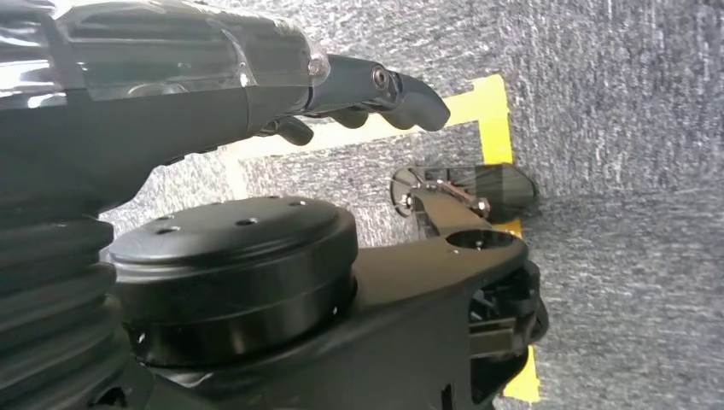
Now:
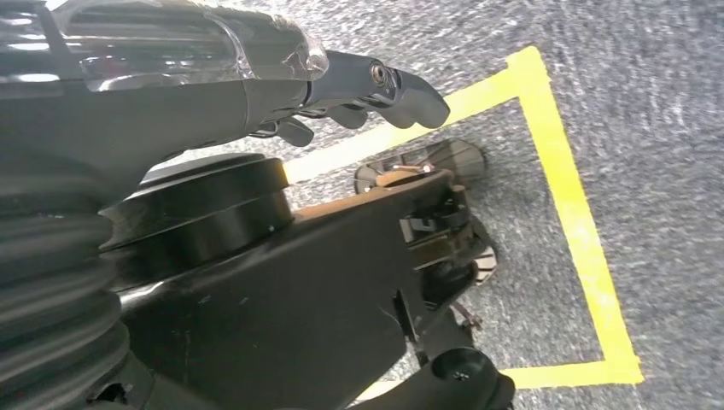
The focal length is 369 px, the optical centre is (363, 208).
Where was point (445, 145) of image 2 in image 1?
[495, 170]
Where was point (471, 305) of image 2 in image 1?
hidden
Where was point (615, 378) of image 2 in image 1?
out of view
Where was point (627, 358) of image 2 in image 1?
out of view
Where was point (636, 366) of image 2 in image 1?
out of view
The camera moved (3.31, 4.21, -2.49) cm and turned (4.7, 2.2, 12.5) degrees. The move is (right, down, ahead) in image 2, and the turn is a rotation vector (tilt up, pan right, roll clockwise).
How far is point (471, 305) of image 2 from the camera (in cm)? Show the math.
Same point in image 1: hidden, so can't triangulate
Depth by eye ≈ 63.3 cm
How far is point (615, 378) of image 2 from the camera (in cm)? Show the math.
Same point in image 1: out of view, so can't triangulate
Depth by eye ≈ 58.6 cm
